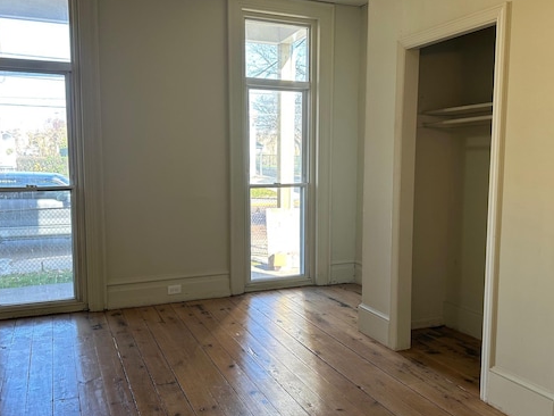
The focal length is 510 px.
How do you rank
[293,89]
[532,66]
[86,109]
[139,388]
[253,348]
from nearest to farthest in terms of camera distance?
[532,66] → [139,388] → [253,348] → [86,109] → [293,89]

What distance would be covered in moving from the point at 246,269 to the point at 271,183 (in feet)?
2.93

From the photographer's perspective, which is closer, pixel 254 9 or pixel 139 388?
pixel 139 388

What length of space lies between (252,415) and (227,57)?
324 centimetres

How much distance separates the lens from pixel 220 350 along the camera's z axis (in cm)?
351

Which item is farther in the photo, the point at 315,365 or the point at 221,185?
the point at 221,185

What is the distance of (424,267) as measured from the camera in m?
3.88

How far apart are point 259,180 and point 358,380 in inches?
97.3

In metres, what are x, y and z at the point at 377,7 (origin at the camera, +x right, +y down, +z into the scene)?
(0.71, -1.42, 3.59)

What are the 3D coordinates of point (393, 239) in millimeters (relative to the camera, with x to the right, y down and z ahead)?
(801, 215, 3477)

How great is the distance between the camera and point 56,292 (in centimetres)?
437

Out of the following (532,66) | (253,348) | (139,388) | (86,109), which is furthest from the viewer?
(86,109)

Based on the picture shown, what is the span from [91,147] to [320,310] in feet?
7.88

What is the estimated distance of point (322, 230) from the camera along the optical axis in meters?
5.24

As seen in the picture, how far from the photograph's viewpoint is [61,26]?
4223 mm

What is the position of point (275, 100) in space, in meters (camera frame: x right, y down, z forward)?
(-0.02, -1.06, 5.01)

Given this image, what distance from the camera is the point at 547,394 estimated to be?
241cm

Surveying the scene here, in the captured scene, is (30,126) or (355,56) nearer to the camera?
(30,126)

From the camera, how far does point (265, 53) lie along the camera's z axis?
4927mm

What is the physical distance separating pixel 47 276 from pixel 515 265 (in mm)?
3640

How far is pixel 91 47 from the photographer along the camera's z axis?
422 centimetres

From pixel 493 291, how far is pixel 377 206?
1.16 metres

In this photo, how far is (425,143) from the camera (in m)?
3.75
